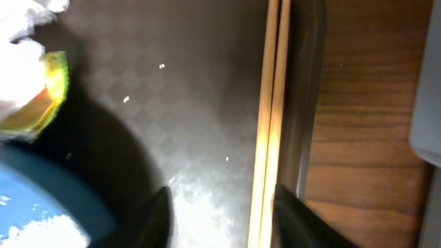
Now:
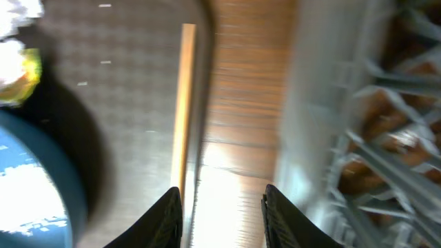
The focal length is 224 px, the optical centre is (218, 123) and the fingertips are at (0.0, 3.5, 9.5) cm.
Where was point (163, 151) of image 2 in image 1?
[238, 194]
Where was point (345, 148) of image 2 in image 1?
out of view
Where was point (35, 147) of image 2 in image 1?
[62, 194]
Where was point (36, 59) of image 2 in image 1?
[62, 67]
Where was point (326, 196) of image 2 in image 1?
out of view
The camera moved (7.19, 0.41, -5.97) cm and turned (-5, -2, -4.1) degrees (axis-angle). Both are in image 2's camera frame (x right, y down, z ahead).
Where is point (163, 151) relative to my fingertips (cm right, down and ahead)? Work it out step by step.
Match in image 1: (238, 194)
Lens distortion: small
Corrected for the turn = (238, 194) rotated by (5, 2, 4.1) degrees = (241, 175)
Parallax in x = 241 − 163 = 78 px
Pixels from centre = 241 − 218 = 23 px
Depth = (focal length × move right − pixels from centre × move ahead) ÷ parallax = (224 × 7.19 − 23 × (-5.97)) ÷ 78 = (1610.56 − (-137.31)) ÷ 78 = 1747.87 ÷ 78 = 22.4 cm
Right of the camera = (x − centre x) × depth ÷ focal length = (163 − 218) × 22.4 ÷ 224 = -5.5 cm
Down from the camera = (y − centre y) × depth ÷ focal length = (151 − 123) × 22.4 ÷ 224 = 2.8 cm
Offset = (right, down, depth) − fingertips = (-5.5, 2.8, 22.4) − (0.0, 3.5, 9.5) = (-5.5, -0.7, 12.9) cm
Would the fingertips close on that exact spot? no
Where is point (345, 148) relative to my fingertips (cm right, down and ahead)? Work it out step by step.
Match in image 1: out of view, so can't triangulate
Estimated depth ≈ 17.9 cm
Right of the camera = (x − centre x) × depth ÷ focal length = (345 − 218) × 17.9 ÷ 224 = 10.1 cm
Down from the camera = (y − centre y) × depth ÷ focal length = (148 − 123) × 17.9 ÷ 224 = 2.0 cm
Offset = (right, down, depth) − fingertips = (10.1, 2.0, 17.9) − (0.0, 3.5, 9.5) = (10.1, -1.5, 8.4) cm
Would the fingertips close on that exact spot? no
